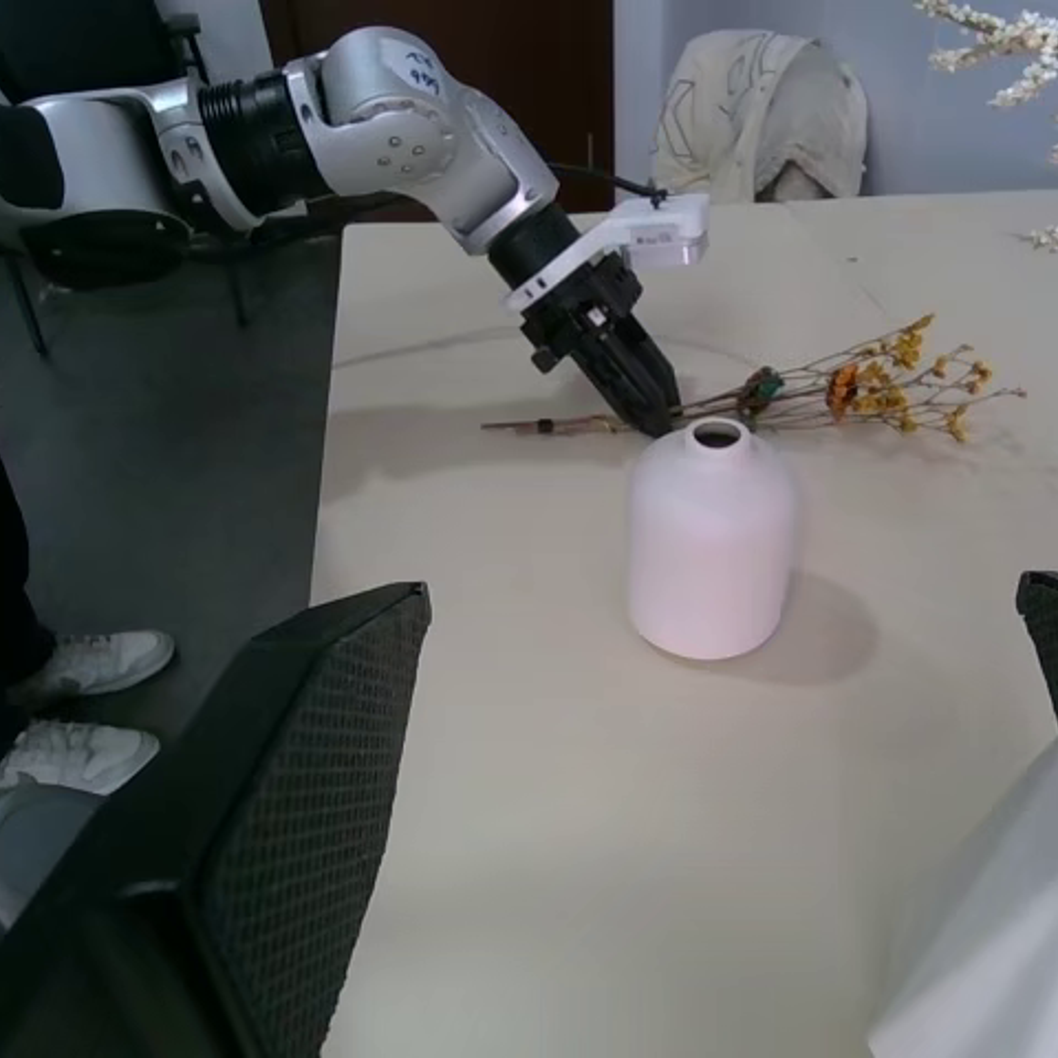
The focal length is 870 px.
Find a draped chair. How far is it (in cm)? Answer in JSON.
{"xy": [761, 120], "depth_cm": 115.3}
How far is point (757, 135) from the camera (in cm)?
116.1
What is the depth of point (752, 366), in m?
0.58
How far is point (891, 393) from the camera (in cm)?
53.4
